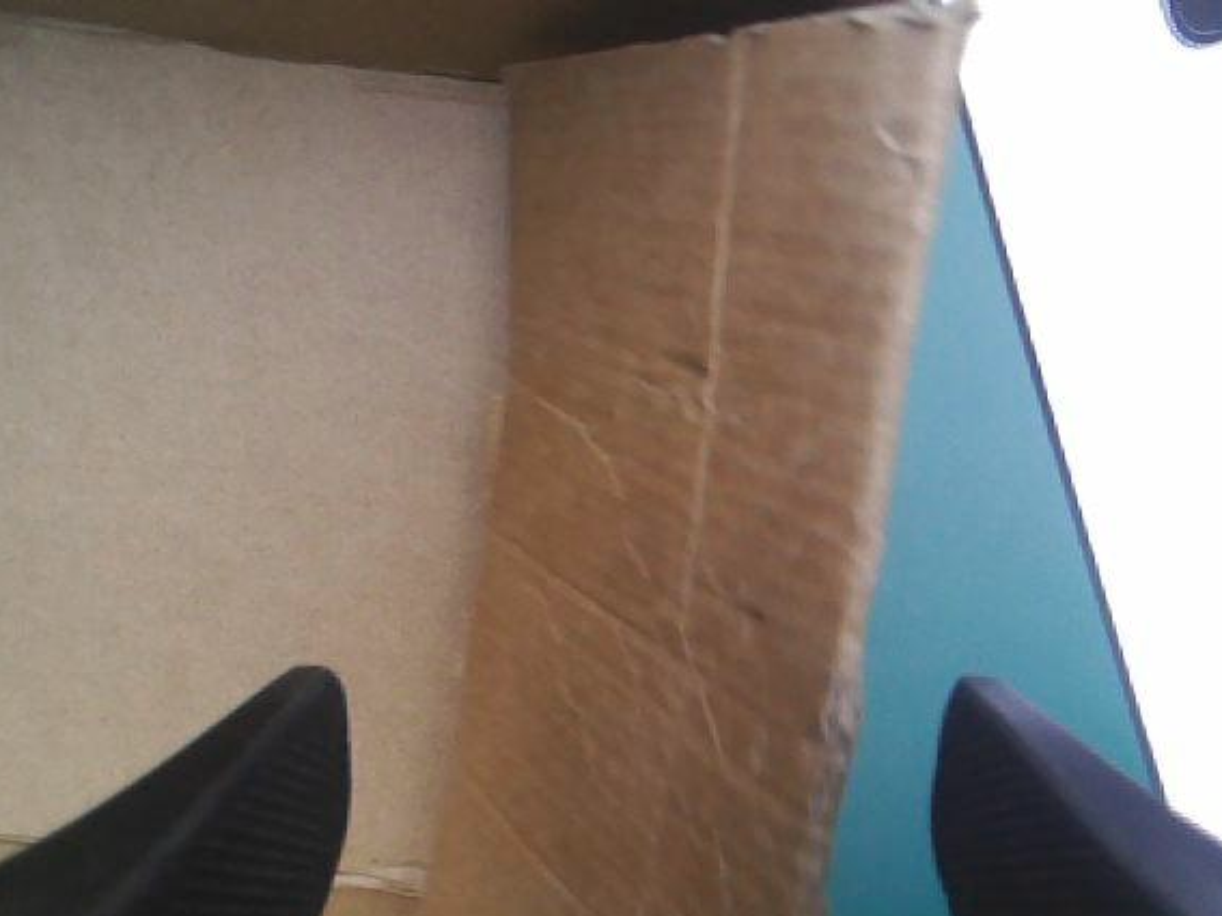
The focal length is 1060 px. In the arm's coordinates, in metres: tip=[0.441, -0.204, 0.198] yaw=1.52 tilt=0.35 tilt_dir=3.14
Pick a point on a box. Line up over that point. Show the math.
Box: at (473, 397)
Where the gripper would land: (644, 603)
Offset right in the image ≈ -0.038 m
Offset up in the image ≈ 0.045 m
Image right, in the arm's axes = (cos(yaw), sin(yaw)) = (cos(1.52), sin(1.52)) = (0.051, 0.999)
Image up, in the arm's axes = (-sin(yaw), cos(yaw)) = (-0.999, 0.051)
Move = offset right · image right + offset up · image up = -0.038 · (0.051, 0.999) + 0.045 · (-0.999, 0.051) = (-0.047, -0.036) m
Target = tip + move = (0.441, -0.204) + (-0.047, -0.036) = (0.394, -0.240) m
Distance to move = √((-0.047)² + (-0.036)²) = 0.059 m
Lined up before moving (within 0.02 m)? 0.059 ≥ 0.02, so no
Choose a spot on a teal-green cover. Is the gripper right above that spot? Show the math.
Teal-green cover: at (986, 591)
Where the gripper would land: (644, 603)
Offset right in the image ≈ 0.079 m
Offset up in the image ≈ 0.004 m
Image right, in the arm's axes = (cos(yaw), sin(yaw)) = (cos(1.52), sin(1.52)) = (0.051, 0.999)
Image up, in the arm's axes = (-sin(yaw), cos(yaw)) = (-0.999, 0.051)
Move = offset right · image right + offset up · image up = 0.079 · (0.051, 0.999) + 0.004 · (-0.999, 0.051) = (0.000, 0.079) m
Target = tip + move = (0.441, -0.204) + (0.000, 0.079) = (0.441, -0.125) m
Distance to move = √(0.000² + 0.079²) = 0.079 m
Lined up (within 0.02 m)? 0.079 ≥ 0.02, so no
